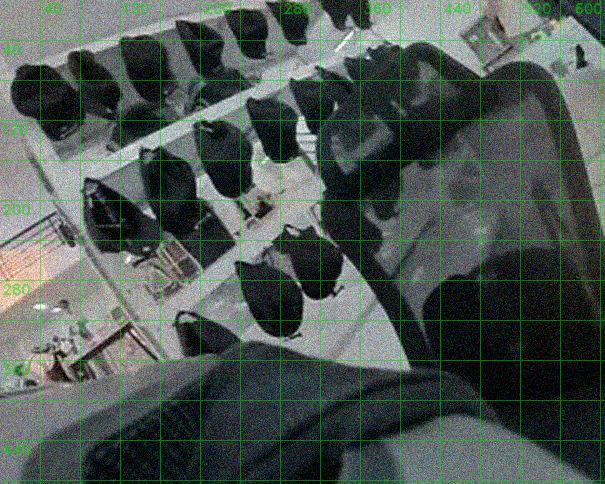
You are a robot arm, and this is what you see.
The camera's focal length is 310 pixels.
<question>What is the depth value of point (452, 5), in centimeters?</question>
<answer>402.2 centimeters</answer>
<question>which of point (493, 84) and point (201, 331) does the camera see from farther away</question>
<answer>point (201, 331)</answer>
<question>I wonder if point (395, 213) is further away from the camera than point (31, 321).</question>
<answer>no</answer>
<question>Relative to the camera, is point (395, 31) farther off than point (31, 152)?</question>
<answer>yes</answer>
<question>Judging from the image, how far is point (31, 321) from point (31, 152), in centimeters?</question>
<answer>645.7 centimeters</answer>
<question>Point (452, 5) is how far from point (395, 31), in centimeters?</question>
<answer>101.6 centimeters</answer>
